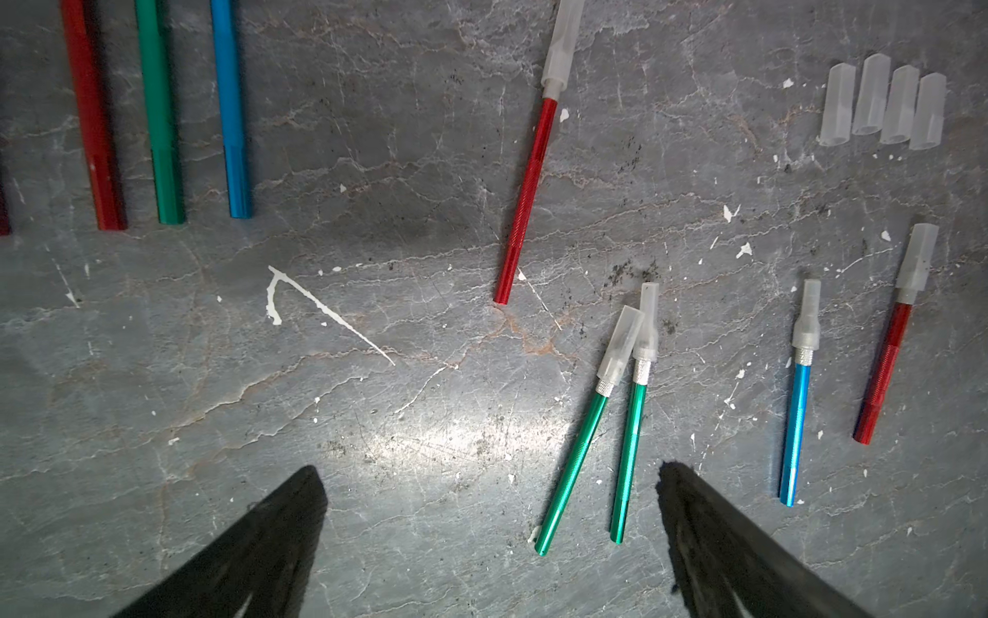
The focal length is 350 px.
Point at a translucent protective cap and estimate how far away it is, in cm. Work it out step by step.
Pixel: (646, 346)
Endpoints: (644, 359), (652, 282)
Size in pixels = √((652 − 644)² + (359 − 282)²) = 77 px
True size ≈ 3.9 cm
Depth = focal length × true size / size in pixels = 350 × 3.9 / 77 = 17.7 cm
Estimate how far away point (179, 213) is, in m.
0.143
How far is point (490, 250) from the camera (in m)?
0.174
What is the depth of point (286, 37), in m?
0.145
